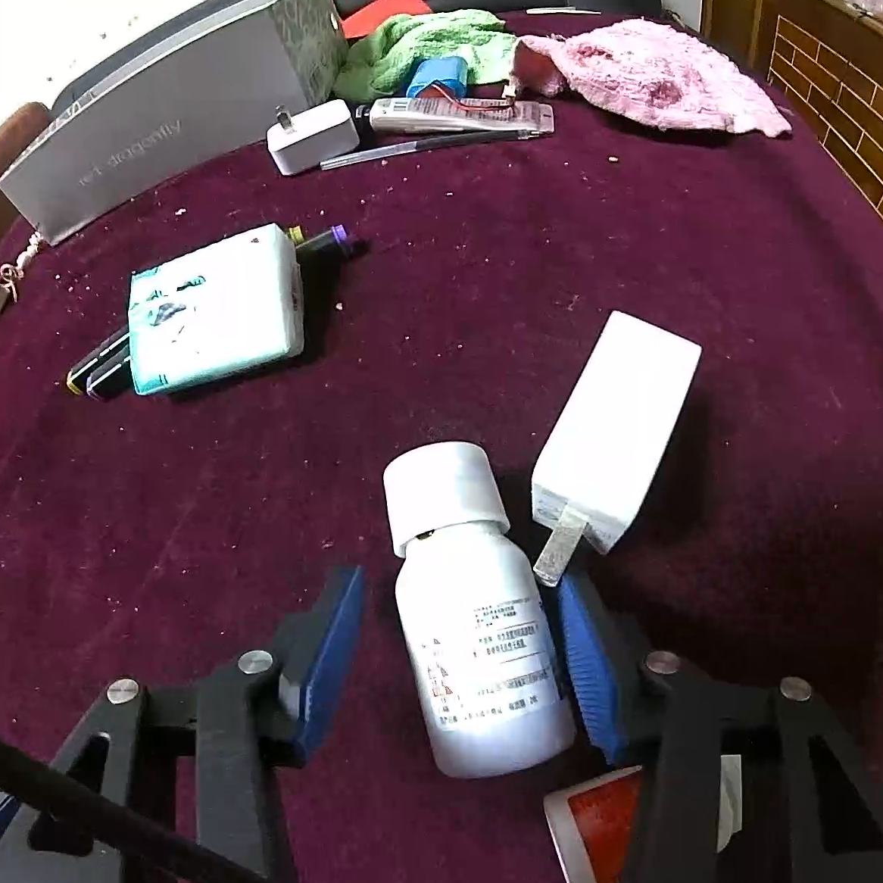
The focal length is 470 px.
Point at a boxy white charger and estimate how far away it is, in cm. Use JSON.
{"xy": [619, 422], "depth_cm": 9.2}
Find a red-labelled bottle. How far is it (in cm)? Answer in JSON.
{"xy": [593, 831], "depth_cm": 7.1}
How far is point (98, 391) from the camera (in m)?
0.171
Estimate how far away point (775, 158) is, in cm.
16.8
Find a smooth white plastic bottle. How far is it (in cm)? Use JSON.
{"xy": [487, 649], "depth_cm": 9.0}
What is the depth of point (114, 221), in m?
0.250
